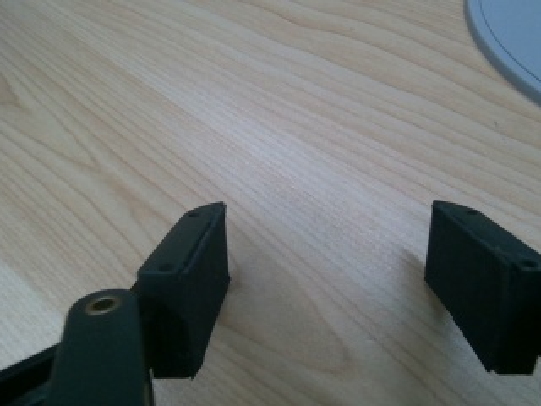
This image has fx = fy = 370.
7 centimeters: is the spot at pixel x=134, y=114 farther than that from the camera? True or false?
True.
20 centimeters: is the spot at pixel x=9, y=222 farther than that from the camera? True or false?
False.
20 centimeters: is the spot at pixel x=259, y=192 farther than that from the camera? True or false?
False.
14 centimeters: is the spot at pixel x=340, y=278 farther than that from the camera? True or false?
False.
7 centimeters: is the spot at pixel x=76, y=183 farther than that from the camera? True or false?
True.
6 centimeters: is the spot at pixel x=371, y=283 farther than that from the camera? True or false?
True.
